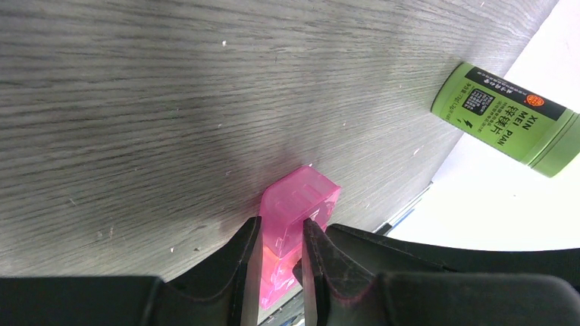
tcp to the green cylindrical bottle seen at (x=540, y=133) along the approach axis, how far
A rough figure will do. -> 4 in.
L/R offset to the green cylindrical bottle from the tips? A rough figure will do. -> Right: 7 in.
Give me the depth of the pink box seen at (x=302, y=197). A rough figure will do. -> 6 in.
